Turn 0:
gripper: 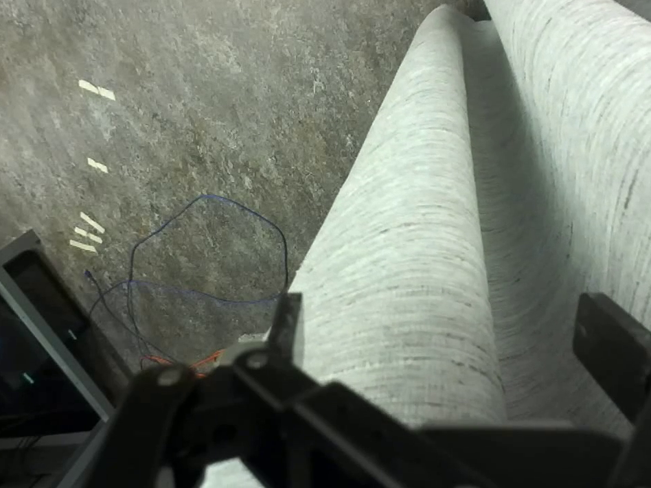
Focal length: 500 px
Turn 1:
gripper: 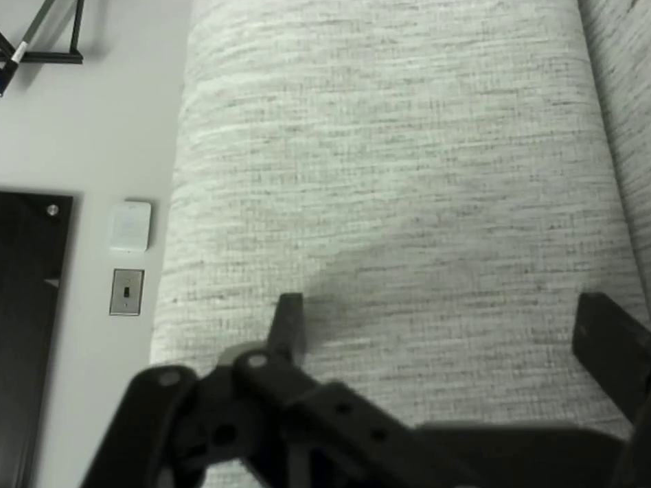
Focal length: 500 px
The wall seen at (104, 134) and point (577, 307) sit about 1.41 metres from each other.
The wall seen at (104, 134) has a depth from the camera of 1.36 metres.
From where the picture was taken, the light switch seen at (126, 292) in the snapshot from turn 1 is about 1.26 metres away.
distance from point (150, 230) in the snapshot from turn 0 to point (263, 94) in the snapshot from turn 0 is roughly 0.70 metres
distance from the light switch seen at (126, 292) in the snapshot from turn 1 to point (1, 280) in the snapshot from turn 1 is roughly 0.28 metres
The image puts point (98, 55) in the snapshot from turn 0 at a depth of 1.52 metres.
